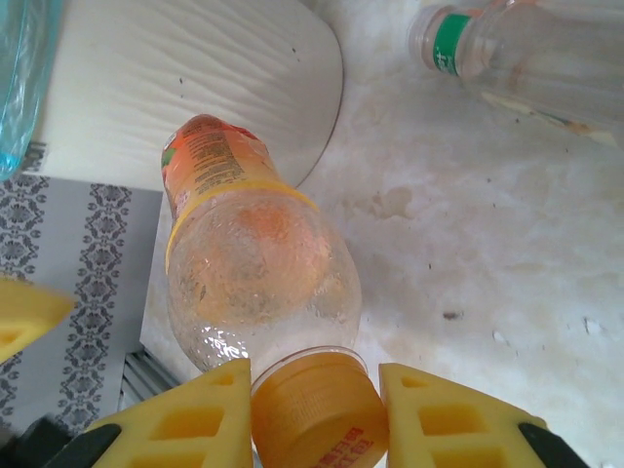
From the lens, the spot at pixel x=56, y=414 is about 0.673 m away.
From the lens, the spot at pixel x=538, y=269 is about 0.230 m away.
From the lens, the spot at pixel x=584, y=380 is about 0.207 m away.
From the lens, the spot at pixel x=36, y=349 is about 0.645 m away.
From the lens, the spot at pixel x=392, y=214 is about 0.314 m away.
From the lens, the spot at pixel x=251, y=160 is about 0.160 m away.
